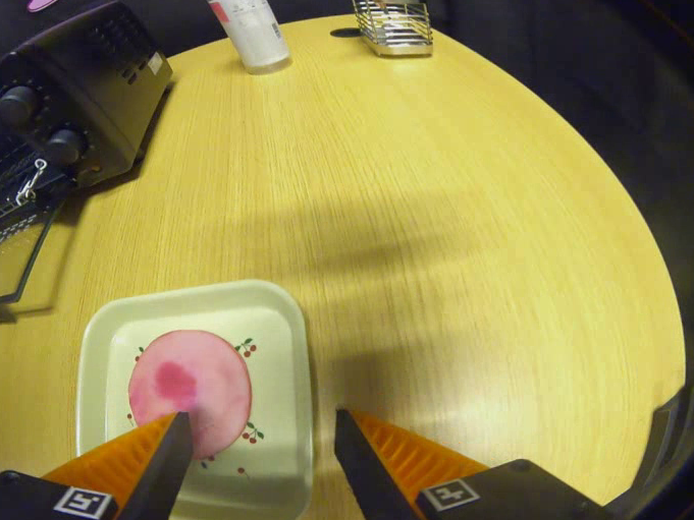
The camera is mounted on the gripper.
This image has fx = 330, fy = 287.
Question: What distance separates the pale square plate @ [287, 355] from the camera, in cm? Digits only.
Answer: 16.4

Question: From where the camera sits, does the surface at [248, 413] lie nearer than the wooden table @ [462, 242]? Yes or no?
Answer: yes

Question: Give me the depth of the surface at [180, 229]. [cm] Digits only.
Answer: 22.4

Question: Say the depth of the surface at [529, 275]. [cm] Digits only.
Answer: 17.1

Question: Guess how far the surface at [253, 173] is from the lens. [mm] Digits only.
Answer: 244

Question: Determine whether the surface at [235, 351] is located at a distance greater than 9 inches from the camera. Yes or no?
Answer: no

